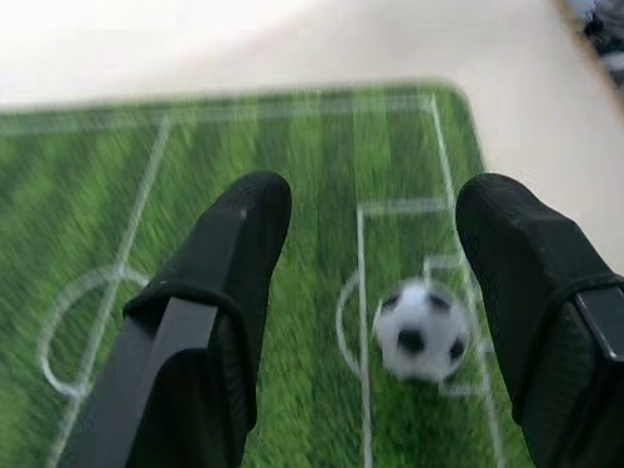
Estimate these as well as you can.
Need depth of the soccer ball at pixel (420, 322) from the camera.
4.7 inches.

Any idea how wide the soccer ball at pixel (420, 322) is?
Something like 0.9 inches.

